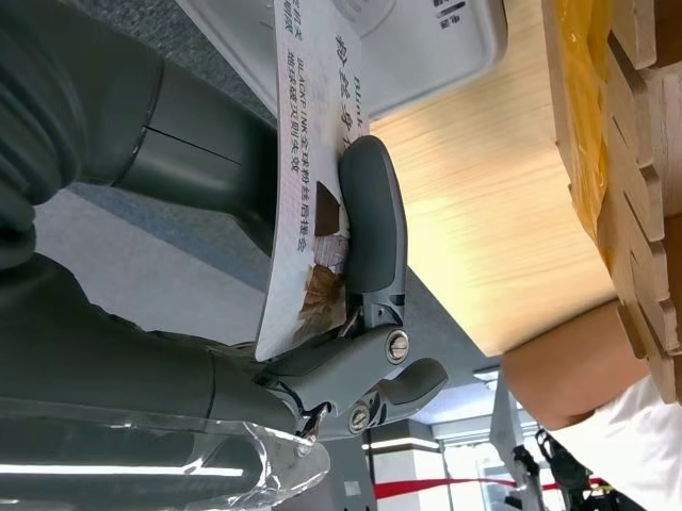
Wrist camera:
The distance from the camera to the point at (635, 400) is four hundred fifty-one millimetres.
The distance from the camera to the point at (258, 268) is two thousand ninety-eight millimetres.
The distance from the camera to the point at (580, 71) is one hundred thirty-seven millimetres.
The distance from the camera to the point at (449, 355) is three thousand four hundred nineteen millimetres.
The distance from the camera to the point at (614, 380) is four hundred fifty-six millimetres.
